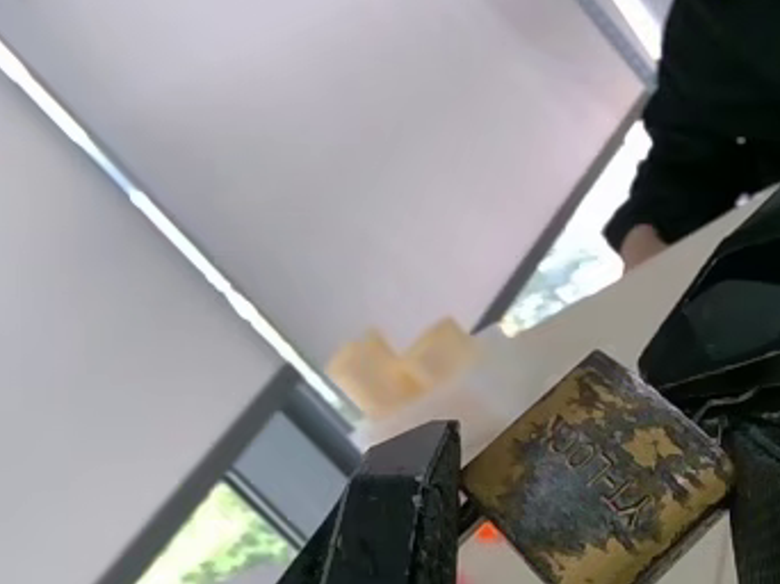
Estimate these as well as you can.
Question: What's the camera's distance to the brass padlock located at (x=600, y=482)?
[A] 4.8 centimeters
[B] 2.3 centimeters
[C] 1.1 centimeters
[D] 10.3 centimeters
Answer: D

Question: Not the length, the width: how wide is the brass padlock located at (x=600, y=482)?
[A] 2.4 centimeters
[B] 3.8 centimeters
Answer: A

